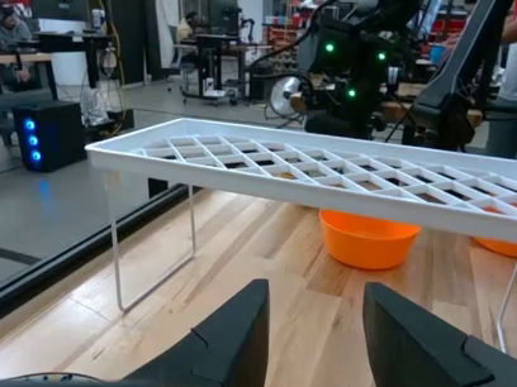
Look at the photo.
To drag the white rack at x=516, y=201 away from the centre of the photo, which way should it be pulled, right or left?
Right.
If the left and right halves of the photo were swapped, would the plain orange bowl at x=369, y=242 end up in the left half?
Yes.
